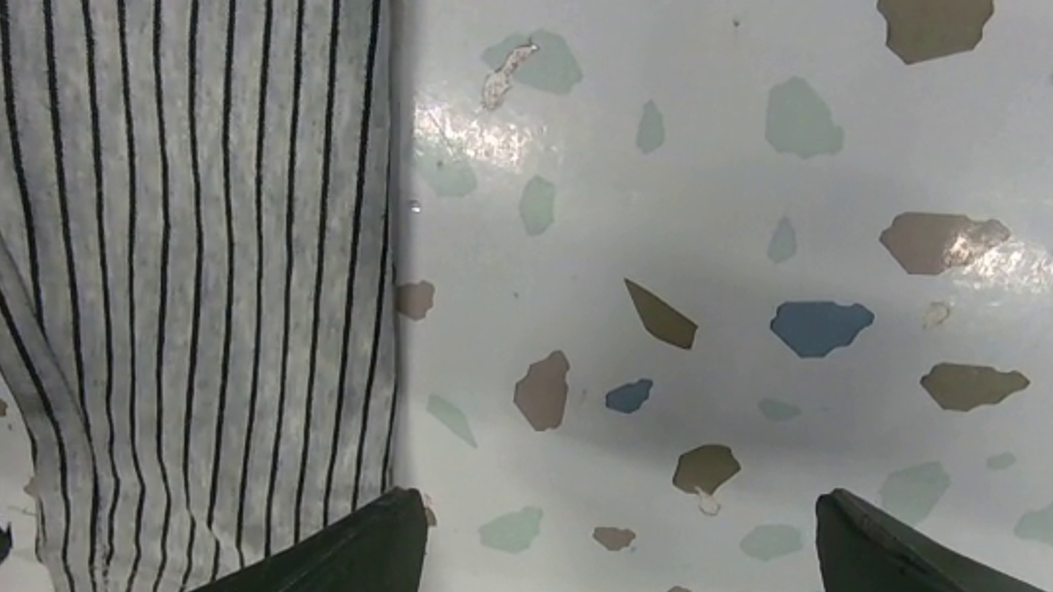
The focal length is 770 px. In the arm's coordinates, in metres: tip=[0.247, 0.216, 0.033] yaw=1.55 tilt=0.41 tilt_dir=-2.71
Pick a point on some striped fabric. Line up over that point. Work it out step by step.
Striped fabric: at (187, 293)
Spot straight below the gripper: (638, 439)
Offset right in the image ≈ -0.099 m
Offset up in the image ≈ 0.029 m
Image right, in the arm's axes = (cos(yaw), sin(yaw)) = (cos(1.55), sin(1.55)) = (0.021, 1.000)
Image up, in the arm's axes = (-sin(yaw), cos(yaw)) = (-1.000, 0.021)
Move = offset right × image right + offset up × image up = -0.099 × (0.021, 1.000) + 0.029 × (-1.000, 0.021) = (-0.031, -0.098) m
Target = tip + move = (0.247, 0.216) + (-0.031, -0.098) = (0.216, 0.118) m
Length of the move = √((-0.031)² + (-0.098)²) = 0.103 m
Lined up before moving (within 0.02 m)? 0.103 ≥ 0.02, so no
